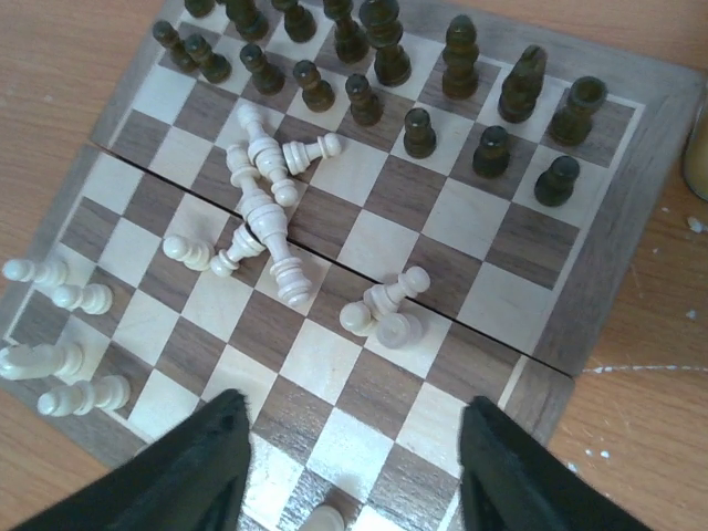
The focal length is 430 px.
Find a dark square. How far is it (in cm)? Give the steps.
Pixel: (532, 243)
Edges: (499, 230), (565, 259)
Size in pixels = √((565 - 499)² + (259 - 230)²) = 72 px
Actual size ≈ 3.0 cm
Distance = focal length × actual size / size in pixels = 430 × 3.0 / 72 = 17.9 cm
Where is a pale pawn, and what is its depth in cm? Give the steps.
Pixel: (23, 362)
Edges: (41, 344), (42, 377)
Size in pixels = √((42 - 41)² + (377 - 344)²) = 33 px
Actual size ≈ 1.6 cm
Distance = focal length × actual size / size in pixels = 430 × 1.6 / 33 = 20.8 cm
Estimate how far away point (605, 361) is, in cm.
19.6
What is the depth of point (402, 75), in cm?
21.0
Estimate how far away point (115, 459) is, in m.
0.216
